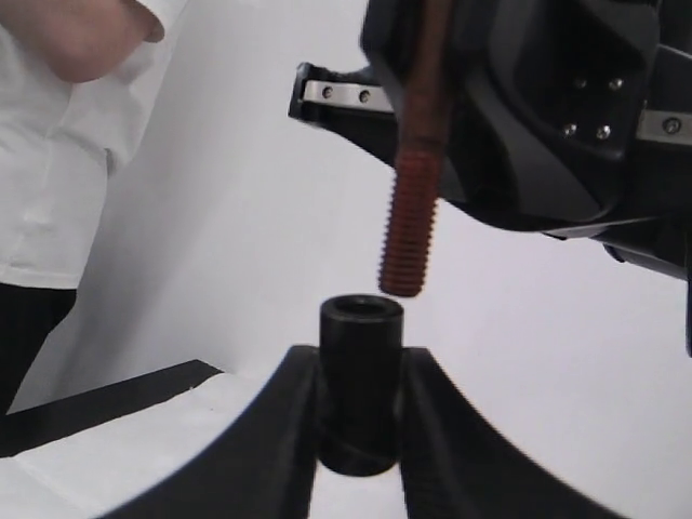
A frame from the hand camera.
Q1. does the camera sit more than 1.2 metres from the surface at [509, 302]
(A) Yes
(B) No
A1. B

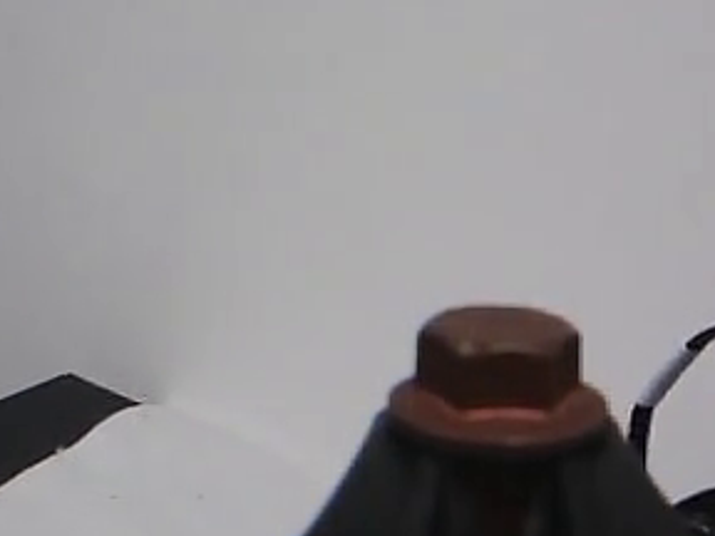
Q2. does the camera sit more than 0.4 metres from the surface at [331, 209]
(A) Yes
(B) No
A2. A

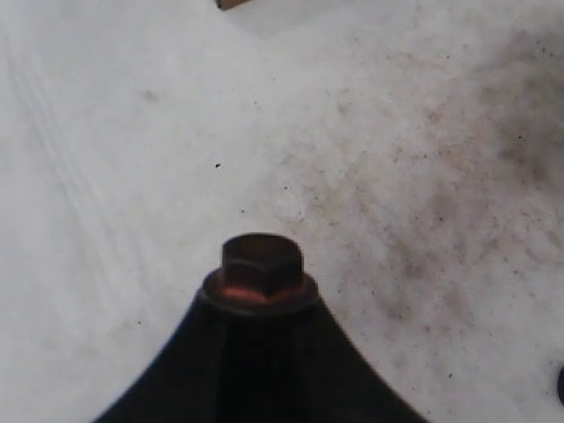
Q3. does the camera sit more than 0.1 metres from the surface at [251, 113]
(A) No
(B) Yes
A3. B

